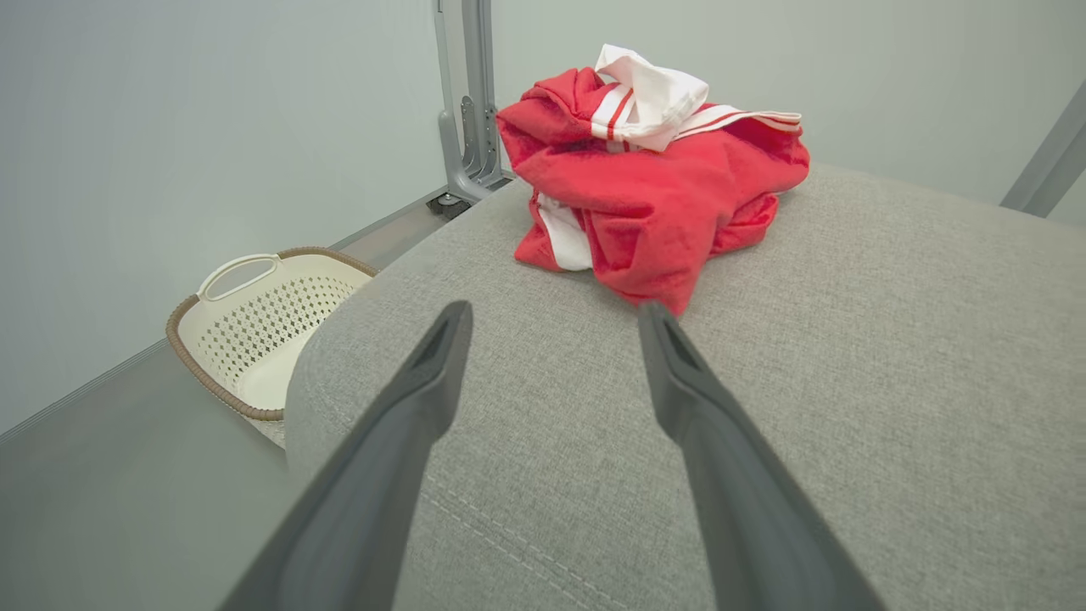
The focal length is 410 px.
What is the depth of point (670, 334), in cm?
9.2
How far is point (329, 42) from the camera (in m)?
0.655
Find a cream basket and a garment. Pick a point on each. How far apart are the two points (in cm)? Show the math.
Cream basket: at (239, 332), depth ≈ 59.0 cm
Garment: at (642, 210), depth ≈ 20.4 cm
Offset in the image plane ≈ 50.2 cm
Depth offset = 59.0 - 20.4 = 38.6 cm
Distance = √(offset in the image plane² + depth offset²) = √(50.2² + 38.6²) = 63.3 cm
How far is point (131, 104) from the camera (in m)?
0.470
